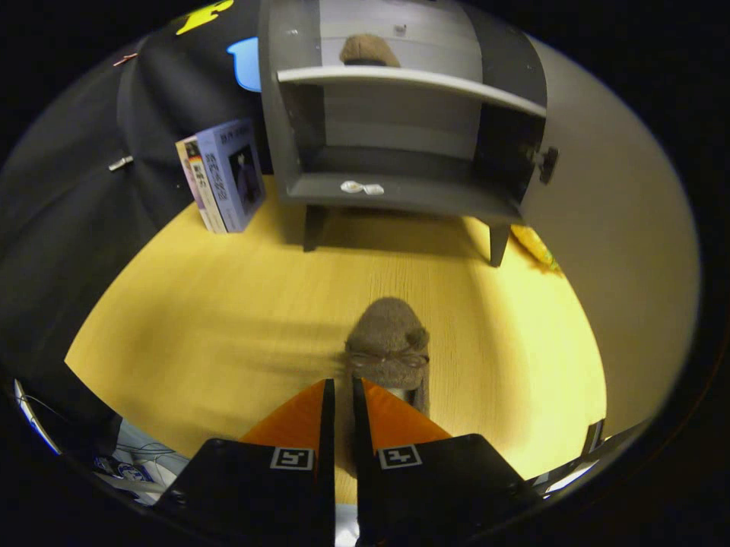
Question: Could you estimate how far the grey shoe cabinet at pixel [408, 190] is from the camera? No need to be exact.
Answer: 13in.

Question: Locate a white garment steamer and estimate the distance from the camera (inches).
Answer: No white garment steamer in this image.

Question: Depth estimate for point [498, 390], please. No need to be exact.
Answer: 10in.

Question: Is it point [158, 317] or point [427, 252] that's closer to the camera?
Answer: Point [158, 317].

